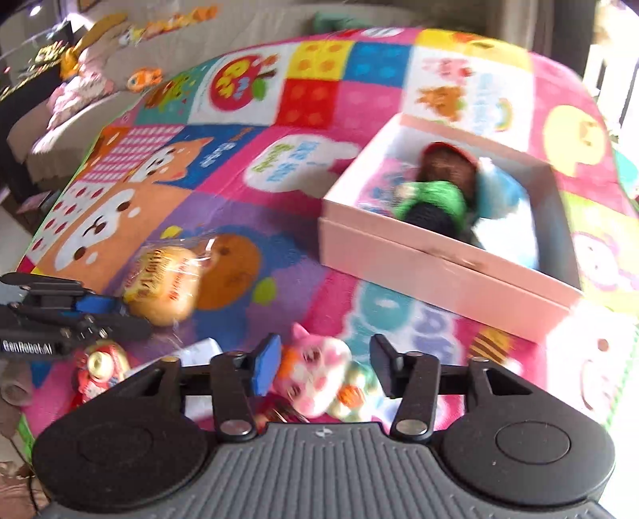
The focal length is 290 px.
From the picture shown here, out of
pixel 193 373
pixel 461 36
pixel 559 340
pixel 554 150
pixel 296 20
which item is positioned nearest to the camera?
pixel 193 373

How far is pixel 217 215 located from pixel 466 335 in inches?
10.46

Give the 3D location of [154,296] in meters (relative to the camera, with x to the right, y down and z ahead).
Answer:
(-0.125, 0.020, 0.193)

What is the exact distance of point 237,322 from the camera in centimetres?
22.0

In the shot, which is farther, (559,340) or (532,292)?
(559,340)

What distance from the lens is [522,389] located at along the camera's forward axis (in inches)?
2.48

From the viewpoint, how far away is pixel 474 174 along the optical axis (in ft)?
0.773

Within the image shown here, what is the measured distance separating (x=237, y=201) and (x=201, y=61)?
3.959ft

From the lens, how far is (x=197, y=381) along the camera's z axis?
0.082 metres

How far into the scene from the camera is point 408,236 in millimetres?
188

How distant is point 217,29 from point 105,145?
2.755ft

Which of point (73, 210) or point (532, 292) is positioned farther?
point (73, 210)

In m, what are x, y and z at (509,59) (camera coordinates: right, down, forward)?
(0.298, -0.337, 0.320)

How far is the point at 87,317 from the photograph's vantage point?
14.3cm

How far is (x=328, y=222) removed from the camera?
0.696ft

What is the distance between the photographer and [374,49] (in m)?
0.381

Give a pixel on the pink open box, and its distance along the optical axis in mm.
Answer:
(439,276), 196 mm

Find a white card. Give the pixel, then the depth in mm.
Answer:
(200, 351), 184 mm

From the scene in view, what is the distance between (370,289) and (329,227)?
0.061 meters

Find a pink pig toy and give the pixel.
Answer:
[316, 377]
